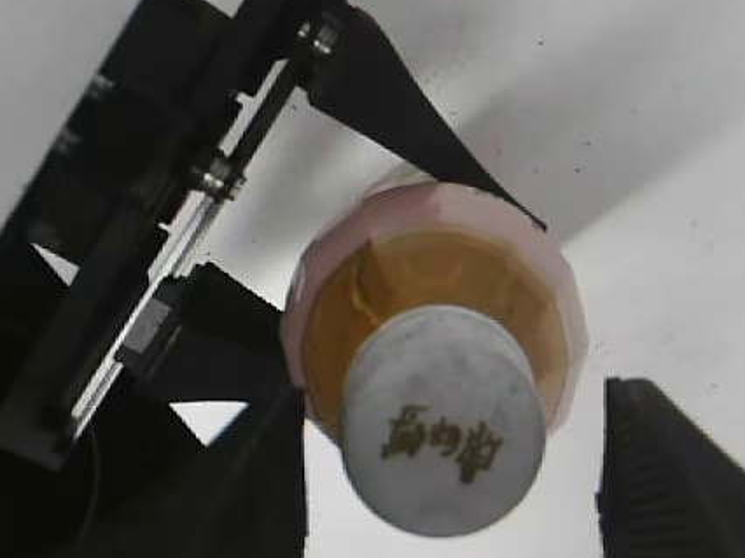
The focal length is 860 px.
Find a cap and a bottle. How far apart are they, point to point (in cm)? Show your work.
Cap: at (445, 425), depth ~ 11.1 cm
Bottle: at (436, 324), depth ~ 11.4 cm
Difference across the image ~ 1.3 cm
Depth difference = 11.4 - 11.1 = 0.3 cm
Distance = sqrt(difference across the image**2 + depth difference**2) = sqrt(1.3**2 + 0.3**2) = 1.3 cm
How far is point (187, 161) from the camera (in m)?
0.172
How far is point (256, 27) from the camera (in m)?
0.182
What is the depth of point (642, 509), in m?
0.100
